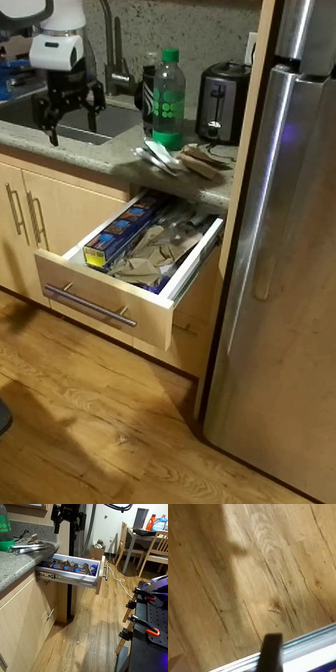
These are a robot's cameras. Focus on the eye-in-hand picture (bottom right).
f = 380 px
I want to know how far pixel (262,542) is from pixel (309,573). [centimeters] 16.8 centimeters
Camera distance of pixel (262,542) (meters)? 1.139 meters
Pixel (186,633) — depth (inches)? 46.6 inches
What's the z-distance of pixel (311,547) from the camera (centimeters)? 113.4 centimeters
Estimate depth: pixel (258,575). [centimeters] 115.2 centimeters
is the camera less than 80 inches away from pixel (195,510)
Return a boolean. true
